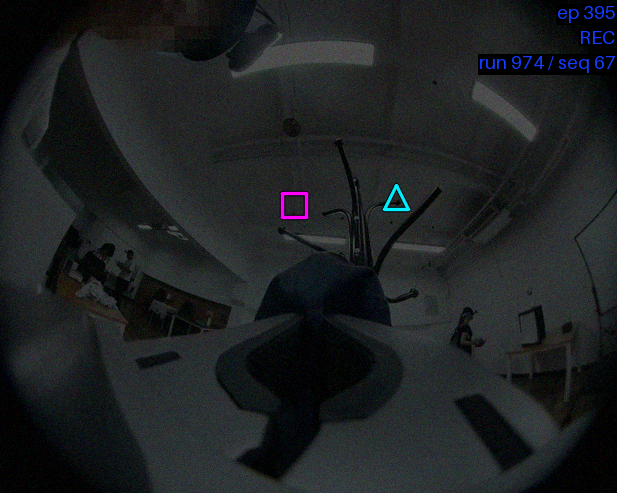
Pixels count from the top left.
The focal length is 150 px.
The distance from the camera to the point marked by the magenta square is 2.9m.
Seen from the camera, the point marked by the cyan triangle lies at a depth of 2.4m.
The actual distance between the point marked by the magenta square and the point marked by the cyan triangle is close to 2.0m.
